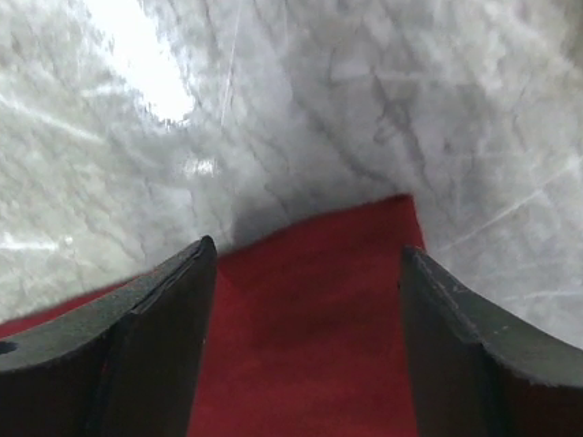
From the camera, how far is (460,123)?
14.9cm

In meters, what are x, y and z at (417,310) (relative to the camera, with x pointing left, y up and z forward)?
(-0.028, -0.021, 0.120)

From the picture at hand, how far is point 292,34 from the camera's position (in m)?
0.143

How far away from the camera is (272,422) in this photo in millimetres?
195

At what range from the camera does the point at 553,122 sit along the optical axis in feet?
0.480

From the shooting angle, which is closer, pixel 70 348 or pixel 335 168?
pixel 70 348

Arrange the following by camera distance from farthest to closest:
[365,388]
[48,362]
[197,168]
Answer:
1. [365,388]
2. [197,168]
3. [48,362]

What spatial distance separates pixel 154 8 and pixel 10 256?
9.4 centimetres

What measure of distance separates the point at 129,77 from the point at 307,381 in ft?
0.376

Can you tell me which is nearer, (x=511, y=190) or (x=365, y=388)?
(x=511, y=190)

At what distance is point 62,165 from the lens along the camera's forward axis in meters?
0.165

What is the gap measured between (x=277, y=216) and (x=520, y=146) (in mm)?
75

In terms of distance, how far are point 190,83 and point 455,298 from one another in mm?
95

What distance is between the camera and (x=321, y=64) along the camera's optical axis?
146 millimetres

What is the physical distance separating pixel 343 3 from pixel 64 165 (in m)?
0.095

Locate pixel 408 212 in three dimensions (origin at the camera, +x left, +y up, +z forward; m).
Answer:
(-0.036, 0.002, 0.160)

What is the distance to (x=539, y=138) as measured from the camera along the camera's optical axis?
148 millimetres

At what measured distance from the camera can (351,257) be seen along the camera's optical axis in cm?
16.8

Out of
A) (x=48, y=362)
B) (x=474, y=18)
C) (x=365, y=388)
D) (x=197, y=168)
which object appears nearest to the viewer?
(x=48, y=362)

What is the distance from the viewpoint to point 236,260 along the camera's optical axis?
17.2 centimetres

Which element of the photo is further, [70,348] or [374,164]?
[374,164]

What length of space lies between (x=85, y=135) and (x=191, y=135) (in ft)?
0.104

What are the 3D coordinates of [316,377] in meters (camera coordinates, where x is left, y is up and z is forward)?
(-0.009, -0.055, 0.186)
